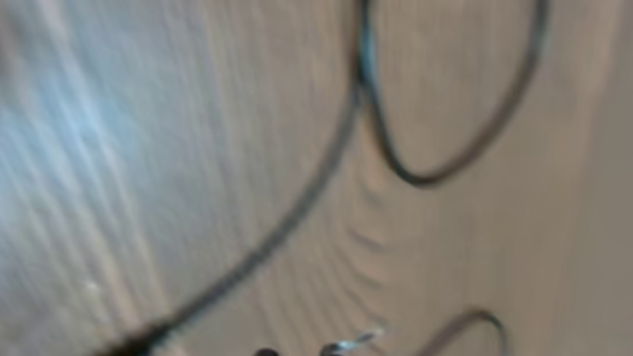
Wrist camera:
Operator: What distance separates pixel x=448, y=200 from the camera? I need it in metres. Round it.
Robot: 0.33
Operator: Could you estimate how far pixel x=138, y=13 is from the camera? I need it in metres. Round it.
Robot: 0.16
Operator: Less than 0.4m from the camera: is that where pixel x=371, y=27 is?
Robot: yep
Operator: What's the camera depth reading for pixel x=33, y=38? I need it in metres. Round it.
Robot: 0.14
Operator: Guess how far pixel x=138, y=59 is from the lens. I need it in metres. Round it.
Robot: 0.17
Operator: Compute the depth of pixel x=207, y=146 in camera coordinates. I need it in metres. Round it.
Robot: 0.20
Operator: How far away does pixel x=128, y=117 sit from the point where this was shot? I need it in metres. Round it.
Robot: 0.17
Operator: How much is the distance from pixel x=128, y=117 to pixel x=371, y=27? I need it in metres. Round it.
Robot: 0.11
